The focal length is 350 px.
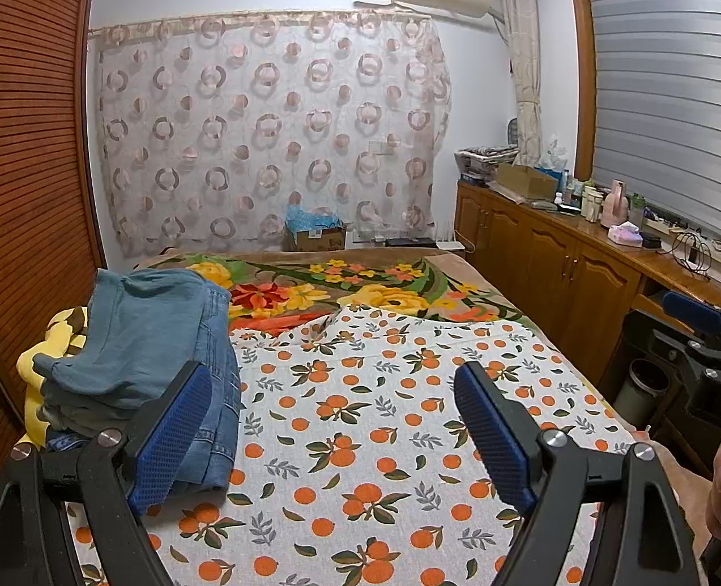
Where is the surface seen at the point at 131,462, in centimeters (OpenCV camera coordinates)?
(-5.0, 3.9, 5.9)

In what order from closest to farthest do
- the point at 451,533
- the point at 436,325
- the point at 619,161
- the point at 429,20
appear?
1. the point at 451,533
2. the point at 436,325
3. the point at 619,161
4. the point at 429,20

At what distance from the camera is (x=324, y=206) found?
6.904 feet

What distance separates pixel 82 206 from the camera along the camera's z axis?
912 millimetres

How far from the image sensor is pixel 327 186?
6.751 ft

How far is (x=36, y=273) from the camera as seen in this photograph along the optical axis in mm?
657

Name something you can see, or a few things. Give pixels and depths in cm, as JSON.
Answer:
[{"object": "bed", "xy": [341, 462], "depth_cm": 33.2}]

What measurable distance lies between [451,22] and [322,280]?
1901 mm

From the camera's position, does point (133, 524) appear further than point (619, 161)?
No

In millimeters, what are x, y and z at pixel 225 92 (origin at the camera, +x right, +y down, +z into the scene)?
(-756, -1152, 1663)

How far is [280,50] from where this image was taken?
1629 millimetres

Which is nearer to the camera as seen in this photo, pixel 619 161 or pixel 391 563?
pixel 391 563

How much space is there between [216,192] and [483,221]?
163.0cm

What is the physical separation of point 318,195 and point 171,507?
1986mm

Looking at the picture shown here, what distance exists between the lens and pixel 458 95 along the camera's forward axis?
197.0 cm

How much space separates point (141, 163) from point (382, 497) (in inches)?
85.30

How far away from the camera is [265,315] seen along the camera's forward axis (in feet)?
3.478

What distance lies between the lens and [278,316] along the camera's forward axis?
107.1cm
